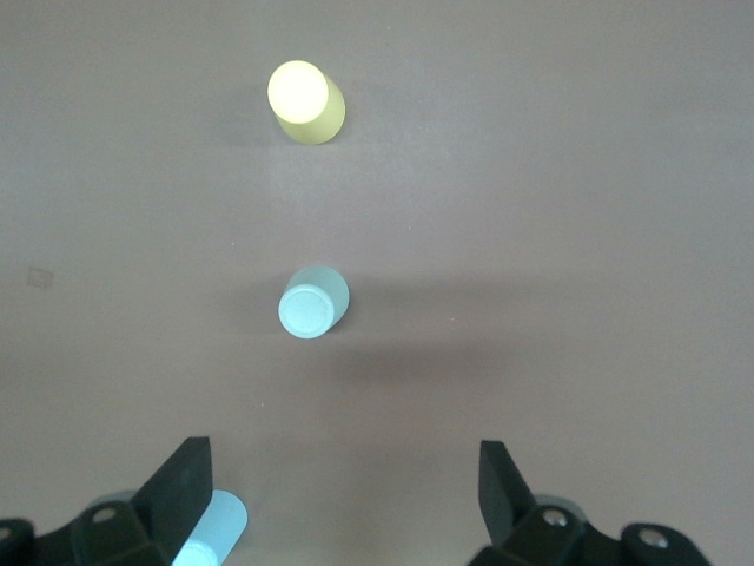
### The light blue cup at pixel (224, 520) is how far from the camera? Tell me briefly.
553 millimetres.

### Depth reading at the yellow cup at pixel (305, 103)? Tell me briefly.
Depth: 425 millimetres.

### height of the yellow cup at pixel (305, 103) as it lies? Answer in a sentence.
It's 85 millimetres tall.

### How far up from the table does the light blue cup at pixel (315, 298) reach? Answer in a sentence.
It stands 82 millimetres high.

